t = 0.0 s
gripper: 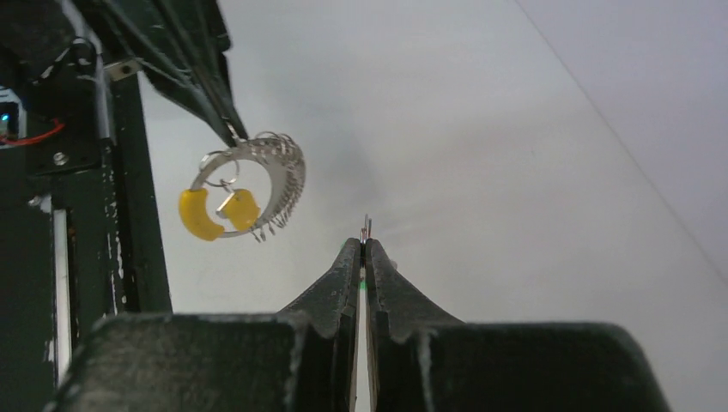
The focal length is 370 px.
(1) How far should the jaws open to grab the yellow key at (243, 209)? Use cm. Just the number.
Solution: 2.6
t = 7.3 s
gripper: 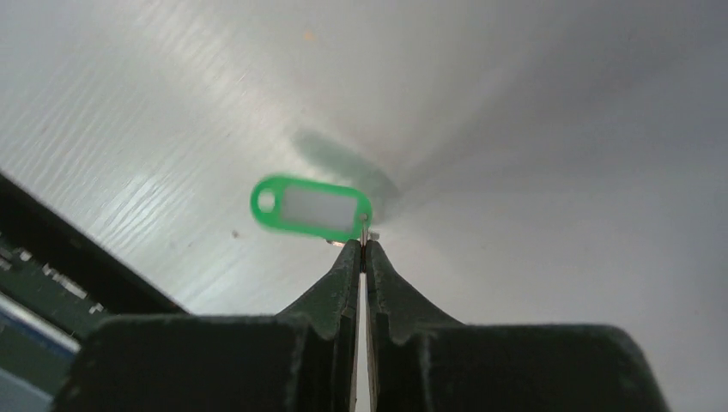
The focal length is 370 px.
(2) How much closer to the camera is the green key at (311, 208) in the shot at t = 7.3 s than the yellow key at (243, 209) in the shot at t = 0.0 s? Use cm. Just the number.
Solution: 9.2
